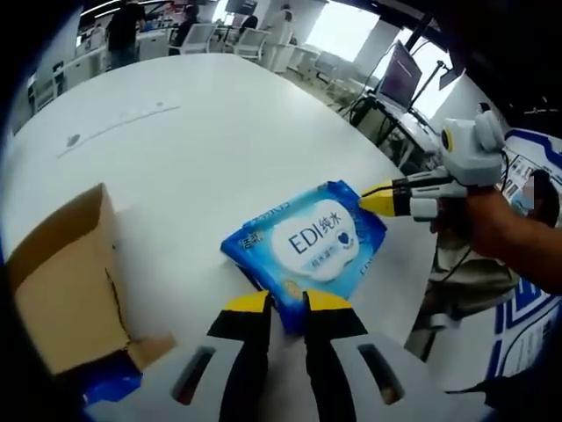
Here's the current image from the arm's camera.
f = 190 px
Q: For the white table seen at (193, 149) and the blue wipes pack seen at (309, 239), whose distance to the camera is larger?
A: The white table.
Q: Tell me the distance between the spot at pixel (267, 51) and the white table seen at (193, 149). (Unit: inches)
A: About 131.6 in.
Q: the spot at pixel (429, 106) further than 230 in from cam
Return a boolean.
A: False
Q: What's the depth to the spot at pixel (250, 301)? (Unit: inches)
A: About 3.1 in.
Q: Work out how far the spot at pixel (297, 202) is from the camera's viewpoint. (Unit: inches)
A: About 7.7 in.
